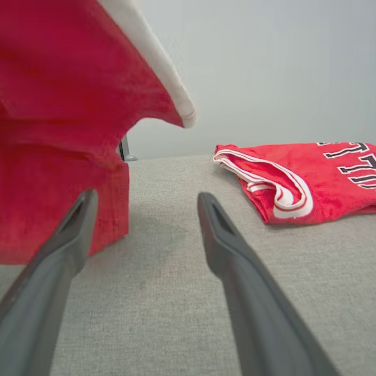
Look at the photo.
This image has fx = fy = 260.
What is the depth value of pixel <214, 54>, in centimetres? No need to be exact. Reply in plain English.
From where the picture was taken, pixel <214, 54> is about 63 cm away.
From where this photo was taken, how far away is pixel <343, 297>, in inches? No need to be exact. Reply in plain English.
From the viewpoint of this photo, pixel <343, 297> is 9 in away.
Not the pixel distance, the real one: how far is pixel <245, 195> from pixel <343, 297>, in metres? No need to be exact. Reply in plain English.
Measured in 3D, the distance from pixel <245, 195> to pixel <343, 297> is 0.15 m.
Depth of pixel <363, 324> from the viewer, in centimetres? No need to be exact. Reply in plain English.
Pixel <363, 324> sits 21 cm from the camera.
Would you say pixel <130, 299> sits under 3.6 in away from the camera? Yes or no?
no
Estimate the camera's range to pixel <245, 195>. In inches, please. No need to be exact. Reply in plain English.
Pixel <245, 195> has a depth from the camera of 13 in.
